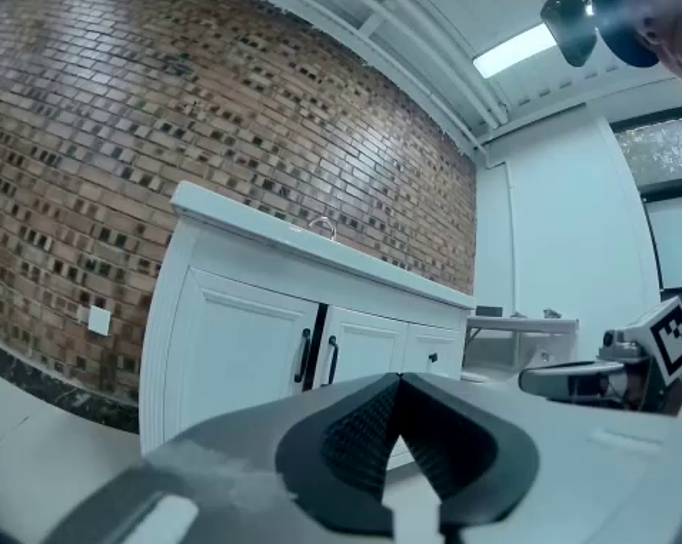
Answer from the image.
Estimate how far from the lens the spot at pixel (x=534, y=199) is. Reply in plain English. The spot at pixel (x=534, y=199) sits about 1.268 m away.
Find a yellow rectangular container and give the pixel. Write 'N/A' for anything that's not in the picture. N/A
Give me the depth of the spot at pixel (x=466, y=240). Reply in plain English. Roughly 1.607 m from the viewpoint.
